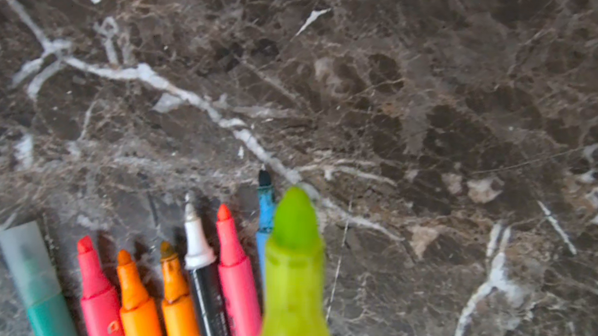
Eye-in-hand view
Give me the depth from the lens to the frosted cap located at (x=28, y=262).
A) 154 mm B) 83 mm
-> A
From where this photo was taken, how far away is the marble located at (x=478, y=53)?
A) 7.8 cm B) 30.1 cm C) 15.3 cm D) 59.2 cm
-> C
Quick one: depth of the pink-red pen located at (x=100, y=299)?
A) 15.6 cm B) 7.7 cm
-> A
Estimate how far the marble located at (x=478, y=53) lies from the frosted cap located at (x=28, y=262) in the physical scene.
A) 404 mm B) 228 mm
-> B
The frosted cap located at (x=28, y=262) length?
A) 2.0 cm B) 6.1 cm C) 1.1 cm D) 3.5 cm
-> D
